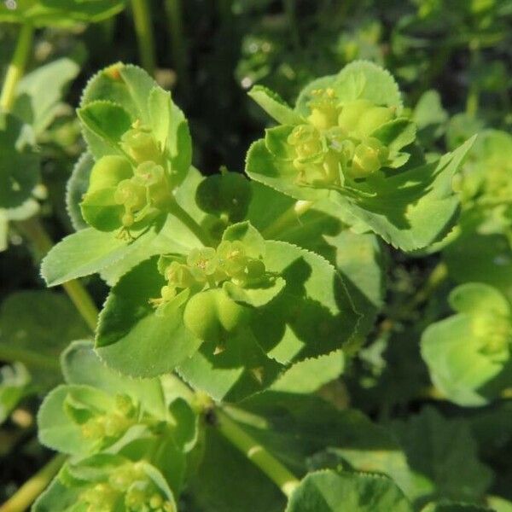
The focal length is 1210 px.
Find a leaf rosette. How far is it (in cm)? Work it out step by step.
Position in the image: (227, 314)
Opposite edges: (99, 329), (347, 299)
Apparent size = √((347 − 99)² + (329 − 299)²) = 250 px
Real size ≈ 1.6 cm
Distance from the camera = focal length × real size ÷ apparent size = 1210 × 1.6 ÷ 250 = 7.7 cm
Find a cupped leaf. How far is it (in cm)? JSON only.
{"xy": [411, 202], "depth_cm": 7.8}
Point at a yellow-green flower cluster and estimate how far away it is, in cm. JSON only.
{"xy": [128, 183], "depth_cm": 7.6}
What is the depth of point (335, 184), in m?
0.077
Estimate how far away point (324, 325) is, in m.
0.076
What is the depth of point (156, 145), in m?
0.078
